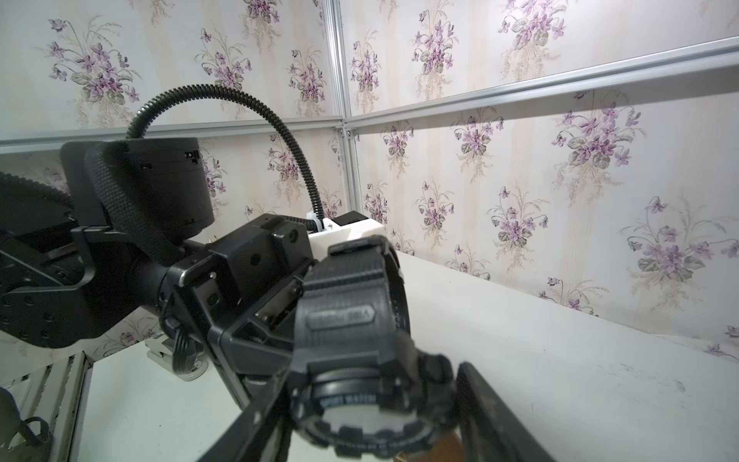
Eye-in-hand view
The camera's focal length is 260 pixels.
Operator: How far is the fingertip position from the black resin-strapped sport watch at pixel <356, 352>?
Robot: 0.029 meters
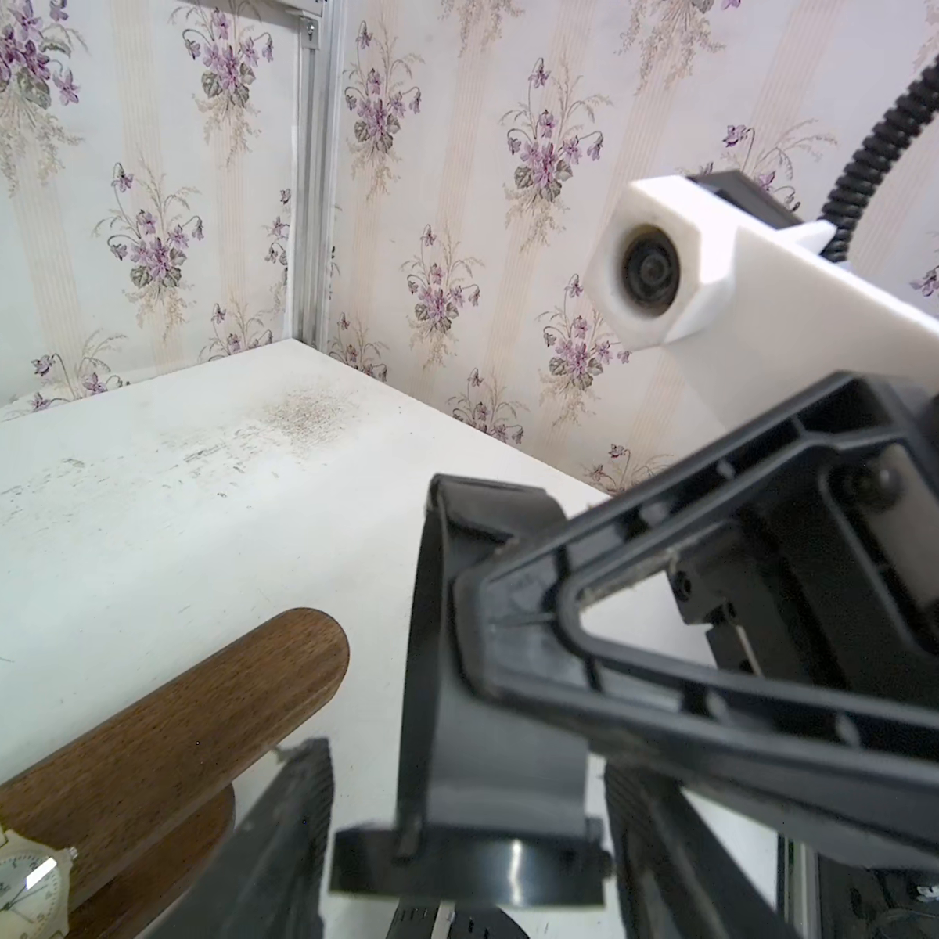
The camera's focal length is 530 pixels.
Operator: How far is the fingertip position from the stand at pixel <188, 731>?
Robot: 0.193 meters
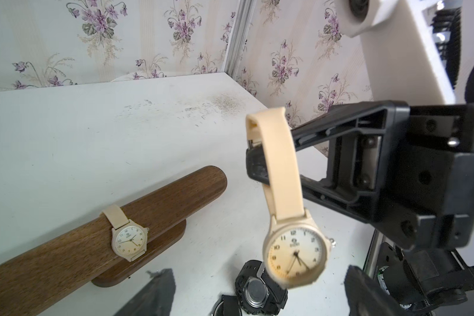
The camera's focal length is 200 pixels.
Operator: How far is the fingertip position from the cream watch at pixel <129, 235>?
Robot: 0.184 meters
